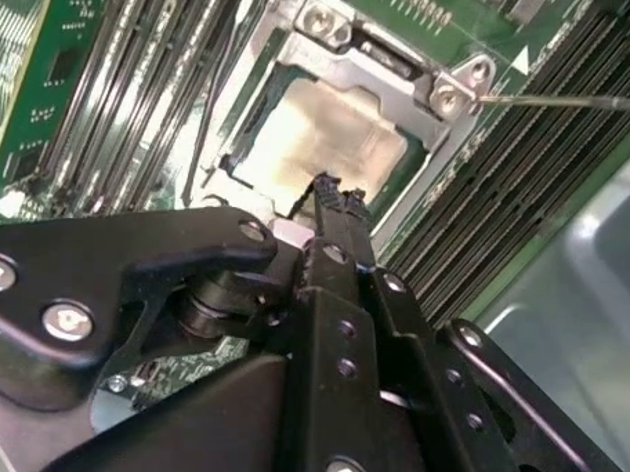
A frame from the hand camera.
Input: Ranking the spot at (148,453) and the spot at (509,129) by distance from the camera, which comes out farther?
Output: The spot at (509,129)
